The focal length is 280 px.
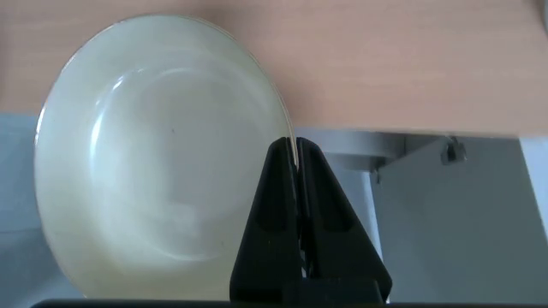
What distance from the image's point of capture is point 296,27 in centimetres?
29.1

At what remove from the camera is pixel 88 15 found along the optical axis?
1.148 feet

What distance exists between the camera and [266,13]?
296 mm

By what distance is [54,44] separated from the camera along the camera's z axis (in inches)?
14.11

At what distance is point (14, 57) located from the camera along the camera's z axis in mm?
364
